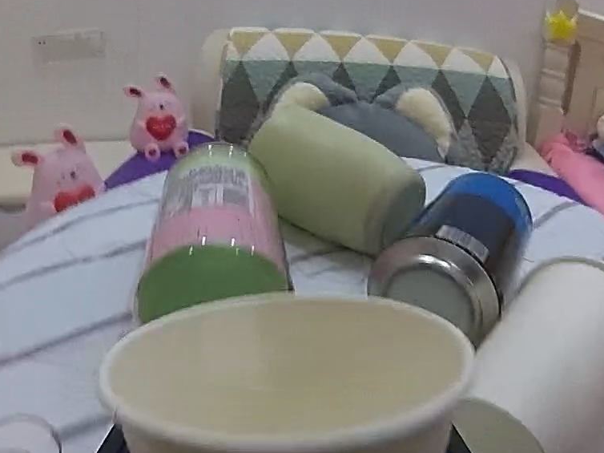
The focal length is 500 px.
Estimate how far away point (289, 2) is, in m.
1.017
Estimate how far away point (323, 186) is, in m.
0.281
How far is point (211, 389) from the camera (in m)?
0.112
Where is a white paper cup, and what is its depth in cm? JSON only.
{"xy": [288, 394], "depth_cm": 11.8}
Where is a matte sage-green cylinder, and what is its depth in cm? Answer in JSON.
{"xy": [337, 184], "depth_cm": 27.7}
